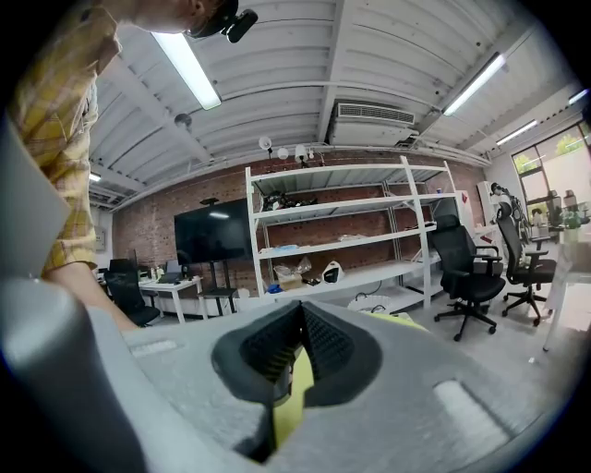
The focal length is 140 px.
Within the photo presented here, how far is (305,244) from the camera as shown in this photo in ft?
6.869

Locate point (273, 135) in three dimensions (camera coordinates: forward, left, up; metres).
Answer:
(2.129, 0.423, 1.703)

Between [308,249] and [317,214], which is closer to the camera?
[308,249]

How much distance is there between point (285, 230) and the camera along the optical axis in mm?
2103

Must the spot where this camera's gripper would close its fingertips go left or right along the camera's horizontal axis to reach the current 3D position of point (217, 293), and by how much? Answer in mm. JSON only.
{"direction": "left", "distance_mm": 1024}

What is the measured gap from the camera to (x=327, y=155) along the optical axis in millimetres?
2234

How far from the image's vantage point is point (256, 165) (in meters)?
2.216

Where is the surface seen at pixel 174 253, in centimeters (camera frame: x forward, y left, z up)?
(210.7, 233.9, -39.4)

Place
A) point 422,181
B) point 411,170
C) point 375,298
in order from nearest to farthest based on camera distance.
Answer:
point 375,298 → point 411,170 → point 422,181

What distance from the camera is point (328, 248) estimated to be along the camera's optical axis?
1423 mm

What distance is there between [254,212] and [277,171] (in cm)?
79.1

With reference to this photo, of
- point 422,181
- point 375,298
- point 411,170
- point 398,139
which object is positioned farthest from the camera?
point 422,181

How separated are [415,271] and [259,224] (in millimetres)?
2777

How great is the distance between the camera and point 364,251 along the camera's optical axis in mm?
2081

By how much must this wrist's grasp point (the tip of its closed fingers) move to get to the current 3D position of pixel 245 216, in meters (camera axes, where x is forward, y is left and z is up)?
(1.527, 0.638, 0.250)

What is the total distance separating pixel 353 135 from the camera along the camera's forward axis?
6.110ft

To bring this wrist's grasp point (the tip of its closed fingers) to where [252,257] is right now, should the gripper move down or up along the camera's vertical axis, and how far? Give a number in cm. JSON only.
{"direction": "down", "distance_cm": 24.1}

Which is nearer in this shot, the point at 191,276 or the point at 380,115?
the point at 380,115

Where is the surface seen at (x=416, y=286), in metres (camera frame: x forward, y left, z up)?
(1.720, -1.849, -0.849)

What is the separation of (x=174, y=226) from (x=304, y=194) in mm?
2509

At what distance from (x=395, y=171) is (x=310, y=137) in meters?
1.600

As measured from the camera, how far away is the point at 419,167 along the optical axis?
151.0 centimetres

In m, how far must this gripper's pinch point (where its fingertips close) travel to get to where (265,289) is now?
1.604

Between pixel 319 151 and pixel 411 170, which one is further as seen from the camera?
pixel 319 151

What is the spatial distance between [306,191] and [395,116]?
5.974 feet

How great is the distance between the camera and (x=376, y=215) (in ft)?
6.927

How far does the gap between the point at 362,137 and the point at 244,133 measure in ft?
6.369
